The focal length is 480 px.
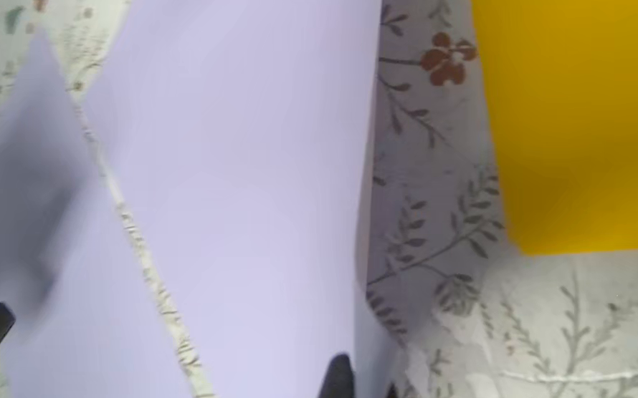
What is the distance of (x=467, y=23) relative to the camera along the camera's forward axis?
0.505 ft

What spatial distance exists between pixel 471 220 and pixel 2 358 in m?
0.401

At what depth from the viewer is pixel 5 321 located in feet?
1.018

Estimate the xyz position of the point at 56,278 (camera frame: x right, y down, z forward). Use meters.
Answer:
(-0.174, 0.045, 0.356)

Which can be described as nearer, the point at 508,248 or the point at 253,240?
the point at 508,248

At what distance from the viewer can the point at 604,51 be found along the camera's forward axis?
5.06 inches

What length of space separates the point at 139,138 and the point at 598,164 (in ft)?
0.771

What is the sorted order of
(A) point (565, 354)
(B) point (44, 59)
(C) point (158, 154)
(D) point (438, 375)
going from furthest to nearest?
1. (B) point (44, 59)
2. (C) point (158, 154)
3. (D) point (438, 375)
4. (A) point (565, 354)

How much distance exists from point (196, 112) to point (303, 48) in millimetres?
75

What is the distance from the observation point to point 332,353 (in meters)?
0.207

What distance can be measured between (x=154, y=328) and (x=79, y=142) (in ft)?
0.405

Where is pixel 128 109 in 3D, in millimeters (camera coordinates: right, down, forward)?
(-109, -51, 285)

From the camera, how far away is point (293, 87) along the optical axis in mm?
206

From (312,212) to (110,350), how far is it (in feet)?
0.584

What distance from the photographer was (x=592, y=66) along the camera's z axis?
0.131m

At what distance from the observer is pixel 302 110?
204 mm

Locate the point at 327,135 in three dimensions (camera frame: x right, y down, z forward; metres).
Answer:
(0.004, -0.025, 0.197)

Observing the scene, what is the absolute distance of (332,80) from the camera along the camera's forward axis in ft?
0.630

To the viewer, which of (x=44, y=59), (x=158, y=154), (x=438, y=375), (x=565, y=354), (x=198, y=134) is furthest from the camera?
(x=44, y=59)

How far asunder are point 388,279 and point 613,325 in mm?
75

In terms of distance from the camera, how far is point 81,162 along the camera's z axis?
0.323m

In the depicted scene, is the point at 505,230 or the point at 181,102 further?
the point at 181,102

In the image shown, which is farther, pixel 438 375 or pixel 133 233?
pixel 133 233
